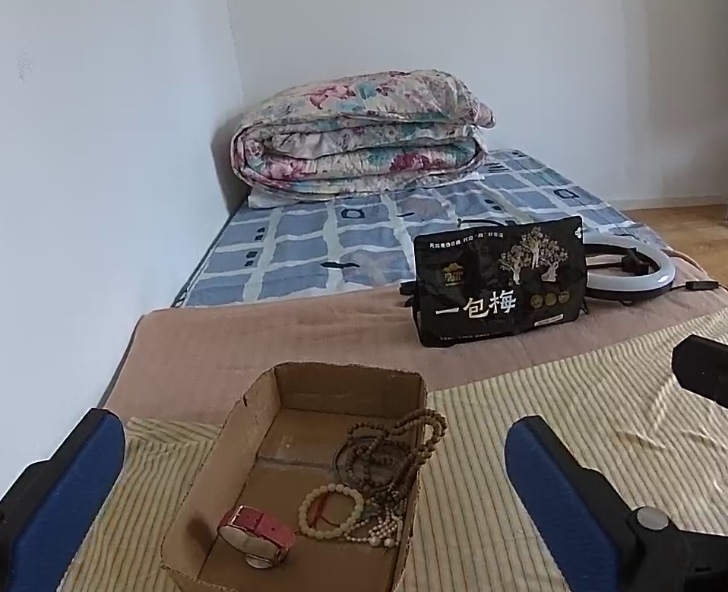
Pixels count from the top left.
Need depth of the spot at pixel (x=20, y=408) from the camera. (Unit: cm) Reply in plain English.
Seen from the camera, the spot at pixel (x=20, y=408) lies at a depth of 38.6 centimetres.
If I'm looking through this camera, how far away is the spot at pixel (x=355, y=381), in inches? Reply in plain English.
The spot at pixel (x=355, y=381) has a depth from the camera of 18.7 inches.
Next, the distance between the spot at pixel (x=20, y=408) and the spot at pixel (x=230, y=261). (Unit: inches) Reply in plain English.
The actual distance between the spot at pixel (x=20, y=408) and the spot at pixel (x=230, y=261) is close to 25.0 inches.
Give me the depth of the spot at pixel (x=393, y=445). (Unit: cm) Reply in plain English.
The z-distance from the camera to the spot at pixel (x=393, y=445) is 43.5 centimetres.
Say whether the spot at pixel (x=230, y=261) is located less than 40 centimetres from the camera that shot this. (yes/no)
no
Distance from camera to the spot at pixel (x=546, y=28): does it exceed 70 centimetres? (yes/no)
yes
